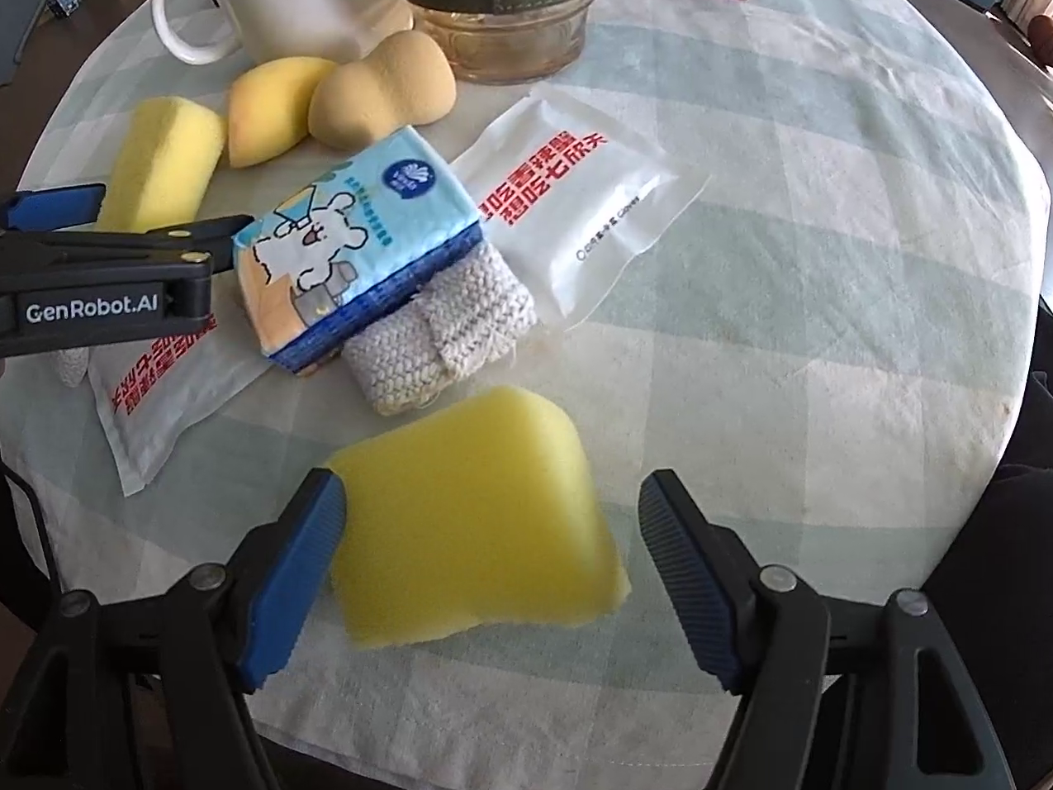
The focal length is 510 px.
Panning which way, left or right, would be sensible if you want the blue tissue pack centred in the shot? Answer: left
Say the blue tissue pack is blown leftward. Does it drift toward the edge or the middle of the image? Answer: the edge
